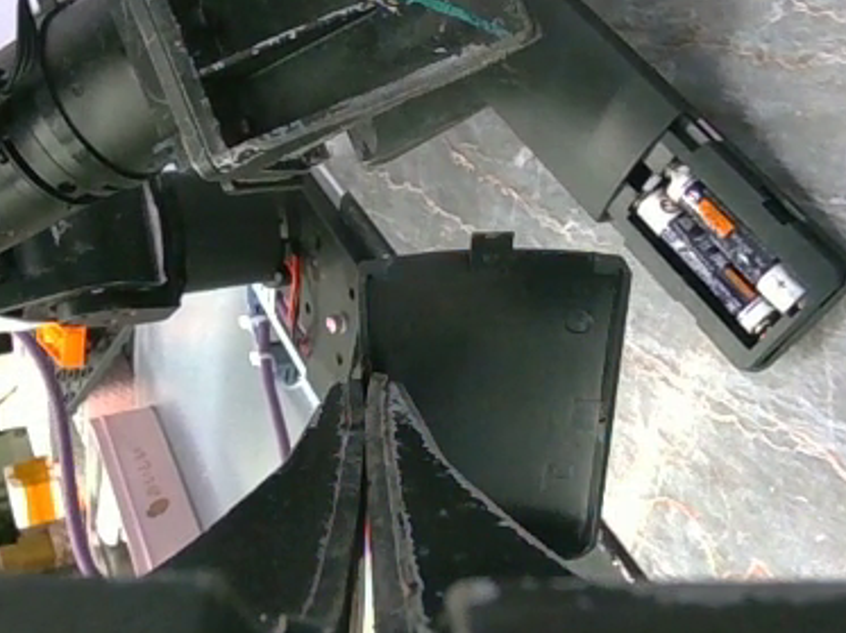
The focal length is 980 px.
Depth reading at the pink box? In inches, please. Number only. 32
